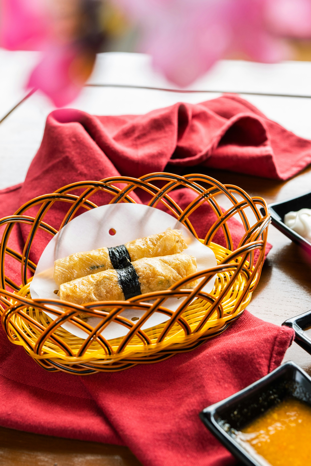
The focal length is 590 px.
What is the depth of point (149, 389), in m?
0.43
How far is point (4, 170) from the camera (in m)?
0.72
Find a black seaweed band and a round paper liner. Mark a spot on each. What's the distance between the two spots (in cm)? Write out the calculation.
Black seaweed band: at (128, 281), depth ≈ 49.6 cm
Round paper liner: at (101, 237), depth ≈ 54.8 cm
Difference in the image plane ≈ 4.6 cm
Depth difference = 54.8 - 49.6 = 5.2 cm
Distance = √(difference in the image plane² + depth difference²) = √(4.6² + 5.2²) = 6.9 cm
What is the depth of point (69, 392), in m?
0.44
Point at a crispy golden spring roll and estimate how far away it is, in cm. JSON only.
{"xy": [130, 279], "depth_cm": 49.7}
